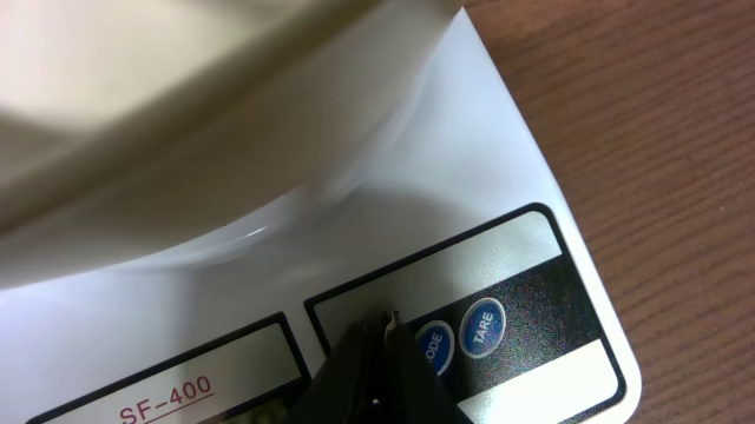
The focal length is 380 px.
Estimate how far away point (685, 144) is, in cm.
12.3
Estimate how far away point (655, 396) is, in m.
0.110
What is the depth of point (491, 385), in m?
0.097
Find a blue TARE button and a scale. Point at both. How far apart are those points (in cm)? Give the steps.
Blue TARE button: pixel (484, 323), depth: about 9.8 cm
Scale: pixel (190, 343), depth: about 9.5 cm
Offset across the image: about 7.4 cm
Depth offset = 9.8 - 9.5 = 0.3 cm
Straight-line distance = sqrt(offset across the image^2 + depth offset^2) = sqrt(7.4^2 + 0.3^2) = 7.4 cm
